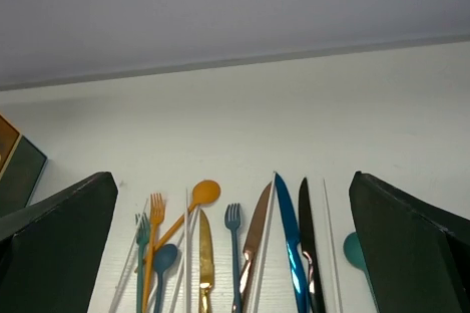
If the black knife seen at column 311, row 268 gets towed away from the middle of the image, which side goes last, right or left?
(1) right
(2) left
(2)
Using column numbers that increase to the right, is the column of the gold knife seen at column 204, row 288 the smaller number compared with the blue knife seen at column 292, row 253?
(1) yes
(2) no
(1)
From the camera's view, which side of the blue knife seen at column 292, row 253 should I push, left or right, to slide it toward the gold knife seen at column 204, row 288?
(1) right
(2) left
(1)
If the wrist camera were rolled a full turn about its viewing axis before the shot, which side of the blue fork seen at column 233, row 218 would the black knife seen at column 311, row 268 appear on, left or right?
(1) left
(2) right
(2)
